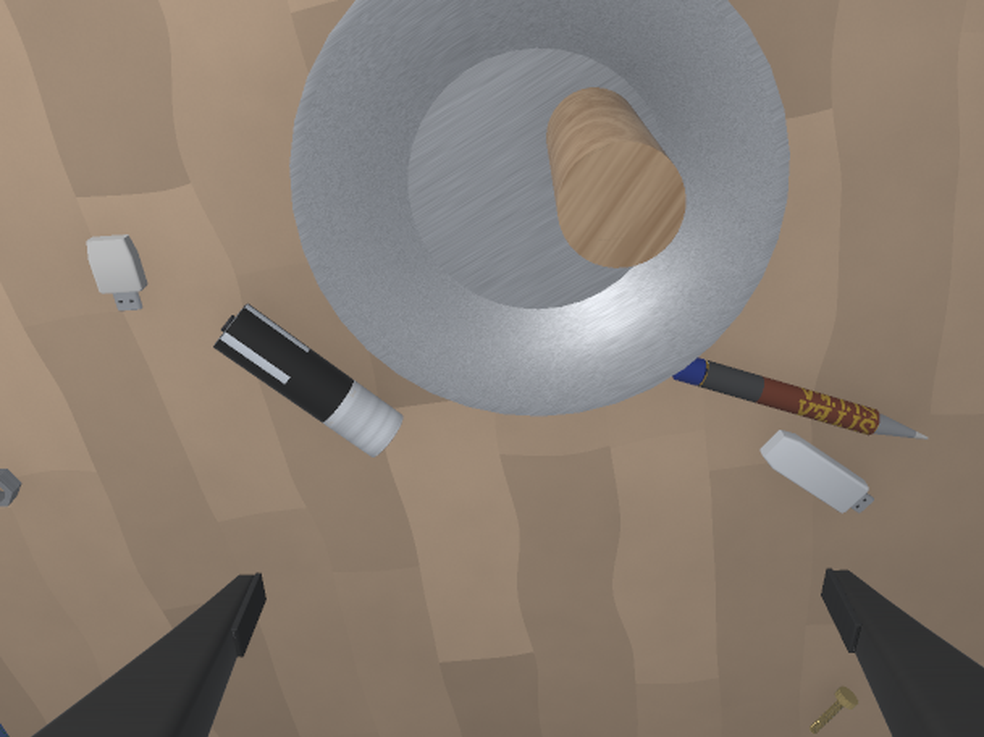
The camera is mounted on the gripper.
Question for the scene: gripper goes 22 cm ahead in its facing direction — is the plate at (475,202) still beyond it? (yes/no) No
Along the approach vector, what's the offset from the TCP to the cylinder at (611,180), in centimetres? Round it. I'd say 5 cm.
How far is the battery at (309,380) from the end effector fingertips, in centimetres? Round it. 14 cm.
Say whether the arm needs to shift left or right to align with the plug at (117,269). For the plug at (117,269), it's left.
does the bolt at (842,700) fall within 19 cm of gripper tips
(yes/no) No
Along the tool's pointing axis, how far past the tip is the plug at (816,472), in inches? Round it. The plug at (816,472): 5 in.
